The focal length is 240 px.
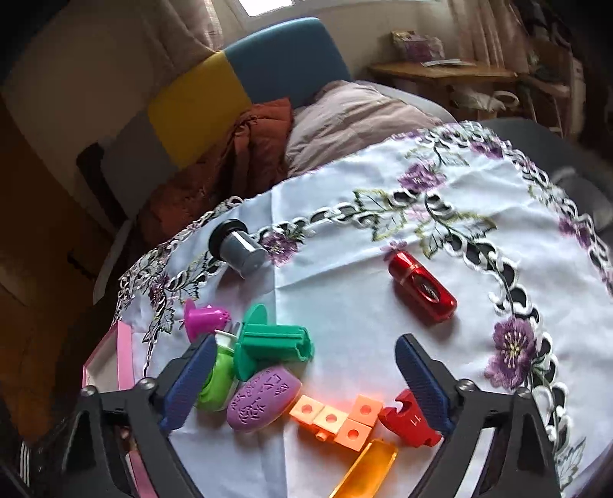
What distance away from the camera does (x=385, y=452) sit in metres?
0.114

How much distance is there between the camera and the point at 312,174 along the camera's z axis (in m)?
0.357

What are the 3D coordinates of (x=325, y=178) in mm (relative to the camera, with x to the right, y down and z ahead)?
(30, -134, 335)

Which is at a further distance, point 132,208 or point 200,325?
point 132,208

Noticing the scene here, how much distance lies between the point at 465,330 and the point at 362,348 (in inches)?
3.47

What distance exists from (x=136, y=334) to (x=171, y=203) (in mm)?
476

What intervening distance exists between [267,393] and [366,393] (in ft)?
0.248

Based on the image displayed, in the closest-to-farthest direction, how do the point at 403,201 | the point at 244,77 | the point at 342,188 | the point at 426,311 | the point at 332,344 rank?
1. the point at 426,311
2. the point at 332,344
3. the point at 403,201
4. the point at 342,188
5. the point at 244,77

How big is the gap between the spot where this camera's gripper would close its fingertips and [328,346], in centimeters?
7.4

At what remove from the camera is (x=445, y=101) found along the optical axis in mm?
572

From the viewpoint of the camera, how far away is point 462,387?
62 millimetres

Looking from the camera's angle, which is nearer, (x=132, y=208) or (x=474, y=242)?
(x=474, y=242)

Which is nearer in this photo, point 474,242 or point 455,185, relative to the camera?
point 474,242

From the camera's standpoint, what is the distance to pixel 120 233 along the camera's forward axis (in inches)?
31.77

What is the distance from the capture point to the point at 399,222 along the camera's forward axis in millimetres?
239

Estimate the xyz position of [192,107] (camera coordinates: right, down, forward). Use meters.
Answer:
(-0.406, -0.577, 0.630)

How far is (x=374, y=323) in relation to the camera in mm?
191

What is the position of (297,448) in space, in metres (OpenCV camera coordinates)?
(-0.006, 0.142, 0.145)

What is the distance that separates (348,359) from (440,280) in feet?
0.351

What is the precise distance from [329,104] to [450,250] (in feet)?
1.610

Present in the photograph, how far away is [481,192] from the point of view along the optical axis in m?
0.214

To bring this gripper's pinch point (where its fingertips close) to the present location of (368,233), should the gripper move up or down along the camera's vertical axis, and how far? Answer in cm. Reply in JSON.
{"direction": "up", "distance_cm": 7.4}

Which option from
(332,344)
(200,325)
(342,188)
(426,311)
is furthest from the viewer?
(342,188)

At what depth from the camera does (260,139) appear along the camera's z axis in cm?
50.8

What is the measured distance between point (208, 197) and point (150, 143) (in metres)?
0.483

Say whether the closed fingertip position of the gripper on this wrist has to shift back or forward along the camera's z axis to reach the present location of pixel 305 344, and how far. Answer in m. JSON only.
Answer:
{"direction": "forward", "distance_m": 0.053}

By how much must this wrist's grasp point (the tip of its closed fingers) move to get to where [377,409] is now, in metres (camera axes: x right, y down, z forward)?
(0.048, 0.059, 0.003)
